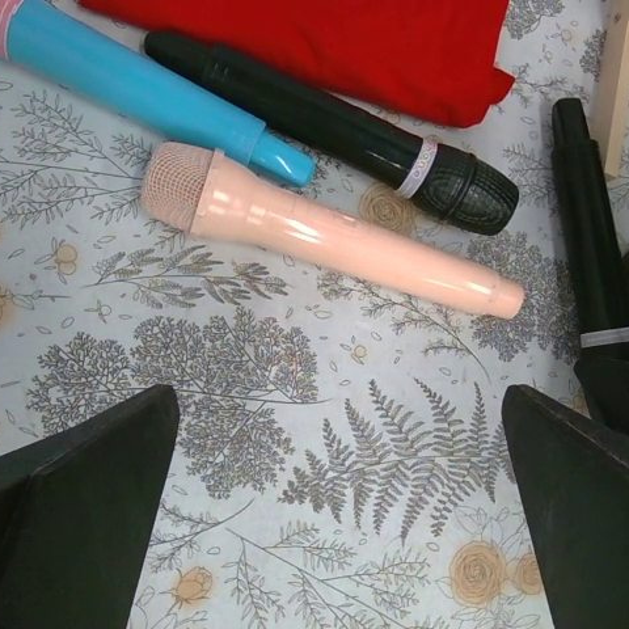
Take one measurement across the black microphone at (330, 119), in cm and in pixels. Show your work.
Physical size ~ 22.4 cm
Opposite edges: (169, 32), (511, 217)
Size in pixels = sqrt((511 - 169)**2 + (217 - 32)**2) = 389 px
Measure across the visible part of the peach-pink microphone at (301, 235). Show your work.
Physical size ~ 21.2 cm
Opposite edges: (147, 168), (484, 315)
Size in pixels = sqrt((484 - 147)**2 + (315 - 168)**2) = 368 px
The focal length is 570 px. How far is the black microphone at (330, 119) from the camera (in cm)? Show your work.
Depth = focal length * physical size / size in pixels = 570 * 22.4 / 389 = 32.8 cm
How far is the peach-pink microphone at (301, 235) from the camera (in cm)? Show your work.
Depth = focal length * physical size / size in pixels = 570 * 21.2 / 368 = 32.8 cm
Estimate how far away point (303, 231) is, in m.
0.309
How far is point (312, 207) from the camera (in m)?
0.311
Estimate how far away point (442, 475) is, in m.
0.354
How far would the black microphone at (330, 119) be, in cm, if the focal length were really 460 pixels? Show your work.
Depth = focal length * physical size / size in pixels = 460 * 22.4 / 389 = 26.5 cm
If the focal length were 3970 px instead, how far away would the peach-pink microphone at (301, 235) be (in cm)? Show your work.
Depth = focal length * physical size / size in pixels = 3970 * 21.2 / 368 = 228.7 cm
